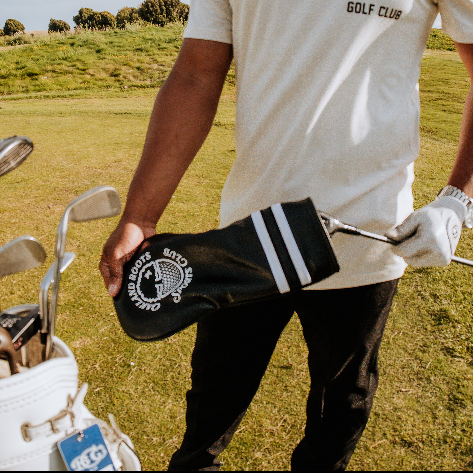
* **distance camera to the spot at x=213, y=375:** 1208 mm
* **distance camera to the golf iron at pixel x=77, y=213:** 921 mm
* **distance camera to the white golf glove at pixel x=430, y=233:** 1014 mm
* **distance camera to the spot at x=346, y=324:** 1113 mm
* **distance camera to the spot at x=248, y=13:** 1003 mm
